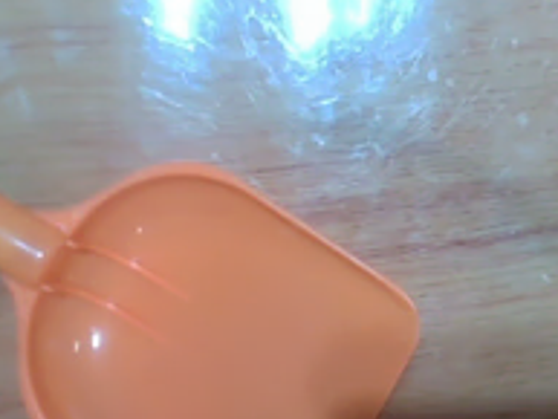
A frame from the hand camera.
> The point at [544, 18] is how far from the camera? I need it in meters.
0.421
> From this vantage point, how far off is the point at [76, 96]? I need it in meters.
0.428
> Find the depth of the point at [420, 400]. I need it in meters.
0.429
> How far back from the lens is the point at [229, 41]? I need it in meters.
0.425
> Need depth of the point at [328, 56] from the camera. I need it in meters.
0.424
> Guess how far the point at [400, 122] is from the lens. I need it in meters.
0.424
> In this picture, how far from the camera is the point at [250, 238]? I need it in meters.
0.403
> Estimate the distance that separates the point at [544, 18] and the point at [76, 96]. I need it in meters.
0.154
